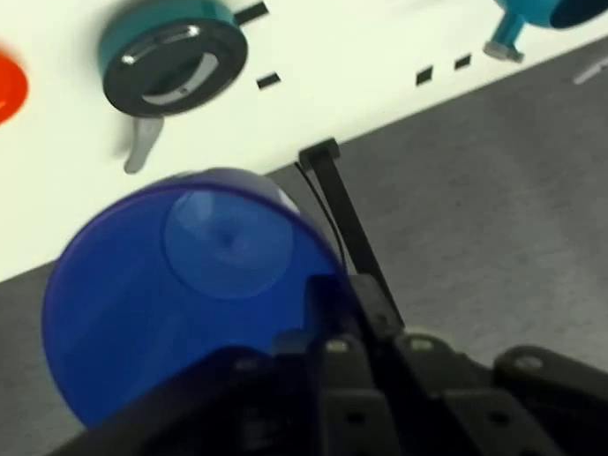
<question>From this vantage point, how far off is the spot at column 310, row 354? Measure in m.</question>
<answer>The spot at column 310, row 354 sits about 0.127 m away.</answer>
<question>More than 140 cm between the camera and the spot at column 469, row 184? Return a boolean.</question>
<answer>false</answer>
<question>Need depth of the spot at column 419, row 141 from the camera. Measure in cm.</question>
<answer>Maybe 114.9 cm.</answer>
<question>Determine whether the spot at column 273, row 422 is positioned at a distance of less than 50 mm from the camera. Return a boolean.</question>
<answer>false</answer>
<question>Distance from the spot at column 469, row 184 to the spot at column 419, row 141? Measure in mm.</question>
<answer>Close to 110 mm.</answer>
